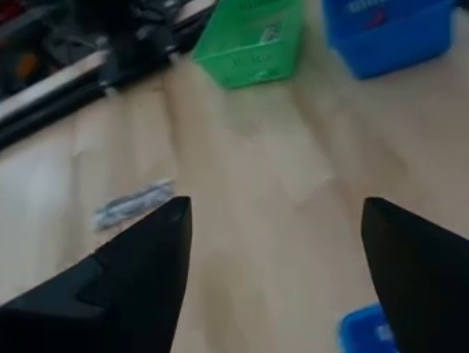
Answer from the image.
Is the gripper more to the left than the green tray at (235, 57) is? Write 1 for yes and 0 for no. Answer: 0
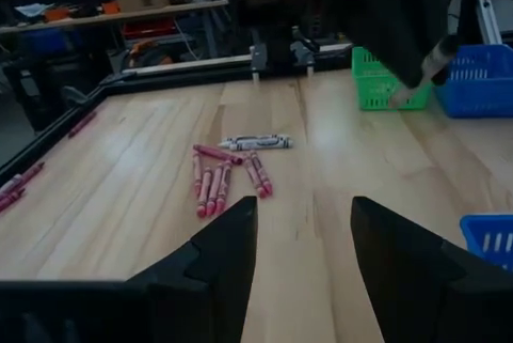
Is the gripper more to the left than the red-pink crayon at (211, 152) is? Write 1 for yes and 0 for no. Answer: 0
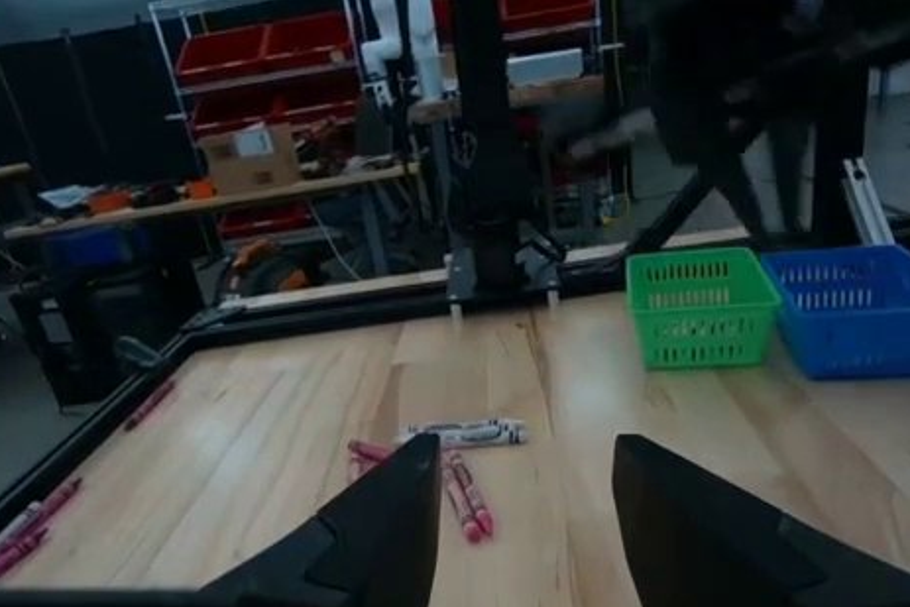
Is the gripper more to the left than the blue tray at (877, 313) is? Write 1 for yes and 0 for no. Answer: 1
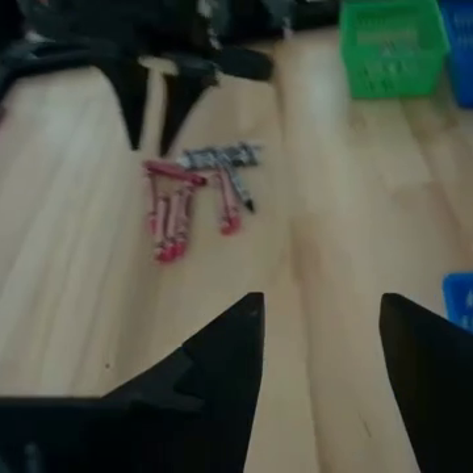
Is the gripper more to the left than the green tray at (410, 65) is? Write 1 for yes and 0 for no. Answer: 1
